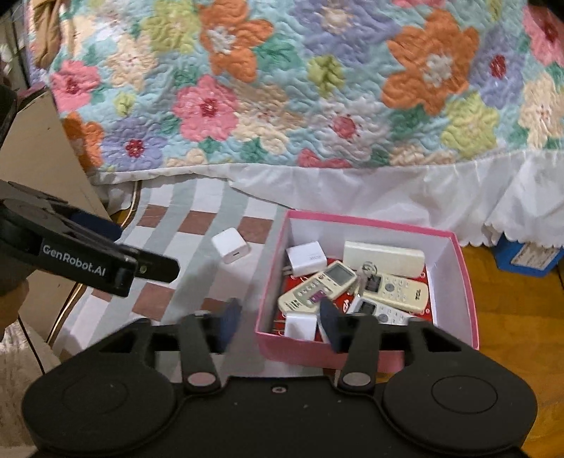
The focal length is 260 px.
(1) Give the 3D distance separating the cream remote located at column 331, row 282 and the pink box located at column 453, row 305. [inches] Roughly is fine. Reply in plain English.
Solution: The real-world distance between the cream remote located at column 331, row 282 and the pink box located at column 453, row 305 is approximately 8 inches.
(2) Which one's further back, the pink box or the flowered quilt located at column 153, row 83? Reply in plain English.
Solution: In terms of distance to the camera, between the pink box and the flowered quilt the larger belongs to the flowered quilt.
(3) What's the minimum gripper opening that fits around the white plug-in charger located at column 228, row 242? [inches] Roughly is fine. Reply in plain English.
Solution: The real width of the white plug-in charger located at column 228, row 242 is roughly 2 inches.
(4) In terms of distance to the camera, which is greater: the white plug-in charger located at column 228, row 242 or the cream remote located at column 331, row 282? Reply in plain English.
Solution: Of the white plug-in charger located at column 228, row 242 and the cream remote located at column 331, row 282, the camera is farther from the white plug-in charger.
